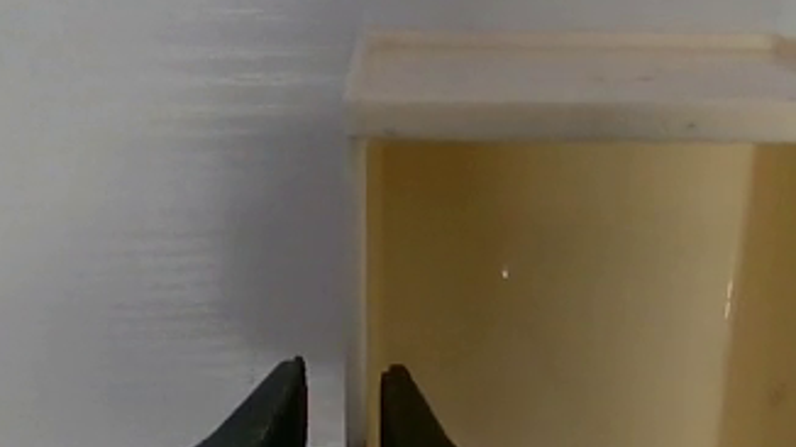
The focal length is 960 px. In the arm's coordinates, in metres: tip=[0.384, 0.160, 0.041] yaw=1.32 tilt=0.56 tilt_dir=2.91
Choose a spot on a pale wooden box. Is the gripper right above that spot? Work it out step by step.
Pale wooden box: pixel (675, 313)
Spot straight below the gripper: (349, 313)
Offset right in the image ~ 0.061 m
Offset up in the image ~ 0.001 m
Image right, in the arm's axes = (cos(yaw), sin(yaw)) = (cos(1.32), sin(1.32)) = (0.248, 0.969)
Image up, in the arm's axes = (-sin(yaw), cos(yaw)) = (-0.969, 0.248)
Move = offset right * image right + offset up * image up = 0.061 * (0.248, 0.969) + 0.001 * (-0.969, 0.248) = (0.014, 0.059) m
New position = tip + move = (0.384, 0.160) + (0.014, 0.059) = (0.398, 0.219) m
Length of the move = sqrt(0.014**2 + 0.059**2) = 0.061 m
Lined up (within 0.02 m)? 0.061 >= 0.02, so no
